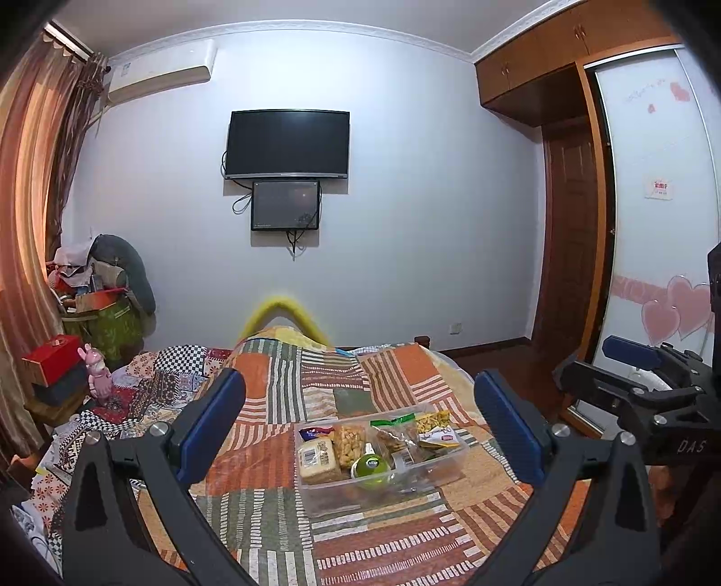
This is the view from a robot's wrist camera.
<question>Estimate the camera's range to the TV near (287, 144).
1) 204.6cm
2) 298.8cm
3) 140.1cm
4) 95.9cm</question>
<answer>3</answer>
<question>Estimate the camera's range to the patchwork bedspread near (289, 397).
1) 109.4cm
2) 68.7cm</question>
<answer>2</answer>
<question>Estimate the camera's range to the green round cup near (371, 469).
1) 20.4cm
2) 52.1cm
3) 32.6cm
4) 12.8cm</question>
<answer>3</answer>
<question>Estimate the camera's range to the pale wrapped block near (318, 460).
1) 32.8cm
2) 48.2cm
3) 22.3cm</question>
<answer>1</answer>
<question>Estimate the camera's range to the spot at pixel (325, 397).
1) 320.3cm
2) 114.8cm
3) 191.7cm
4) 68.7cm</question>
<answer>4</answer>
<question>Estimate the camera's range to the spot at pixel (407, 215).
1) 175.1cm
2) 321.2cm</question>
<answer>1</answer>
